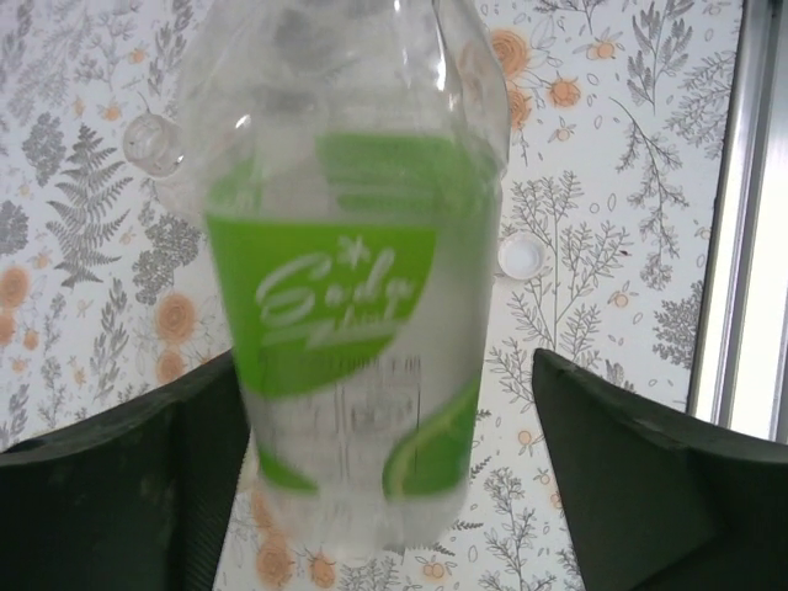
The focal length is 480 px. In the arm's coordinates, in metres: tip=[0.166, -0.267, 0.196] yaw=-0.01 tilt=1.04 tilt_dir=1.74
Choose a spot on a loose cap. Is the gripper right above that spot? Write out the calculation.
Loose cap: at (523, 255)
Going straight down, the gripper lands at: (393, 357)
Error right in the image ≈ 0.032 m
Error up in the image ≈ 0.070 m
Image right, in the arm's axes = (cos(yaw), sin(yaw)) = (cos(-0.01), sin(-0.01)) = (1.000, -0.010)
Image up, in the arm's axes = (-sin(yaw), cos(yaw)) = (0.010, 1.000)
Move = error right · image right + error up · image up = 0.032 · (1.000, -0.010) + 0.070 · (0.010, 1.000) = (0.033, 0.070) m
Goal = tip + move = (0.166, -0.267) + (0.033, 0.070) = (0.199, -0.197) m
Distance to move = √(0.033² + 0.070²) = 0.077 m
Lined up (within 0.02 m)? 0.077 ≥ 0.02, so no
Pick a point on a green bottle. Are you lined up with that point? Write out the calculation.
Green bottle: at (351, 320)
Going straight down, the gripper lands at: (393, 357)
Error right in the image ≈ 0.007 m, after correcting for the viewing angle (in raw pixels, the point is left of the landing spot)
Error up in the image ≈ 0.007 m
Image right, in the arm's axes = (cos(yaw), sin(yaw)) = (cos(-0.01), sin(-0.01)) = (1.000, -0.010)
Image up, in the arm's axes = (-sin(yaw), cos(yaw)) = (0.010, 1.000)
Move = error right · image right + error up · image up = 0.007 · (1.000, -0.010) + 0.007 · (0.010, 1.000) = (0.007, 0.007) m
Goal = tip + move = (0.166, -0.267) + (0.007, 0.007) = (0.173, -0.260) m
Distance to move = √(0.007² + 0.007²) = 0.010 m
Lined up (within 0.02 m)? 0.010 < 0.02, so yes
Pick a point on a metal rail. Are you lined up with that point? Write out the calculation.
Metal rail: at (739, 209)
Going straight down, the gripper lands at: (393, 357)
Error right in the image ≈ 0.160 m
Error up in the image ≈ 0.092 m
Image right, in the arm's axes = (cos(yaw), sin(yaw)) = (cos(-0.01), sin(-0.01)) = (1.000, -0.010)
Image up, in the arm's axes = (-sin(yaw), cos(yaw)) = (0.010, 1.000)
Move = error right · image right + error up · image up = 0.160 · (1.000, -0.010) + 0.092 · (0.010, 1.000) = (0.161, 0.090) m
Goal = tip + move = (0.166, -0.267) + (0.161, 0.090) = (0.327, -0.177) m
Distance to move = √(0.161² + 0.090²) = 0.184 m
Lined up (within 0.02 m)? 0.184 ≥ 0.02, so no
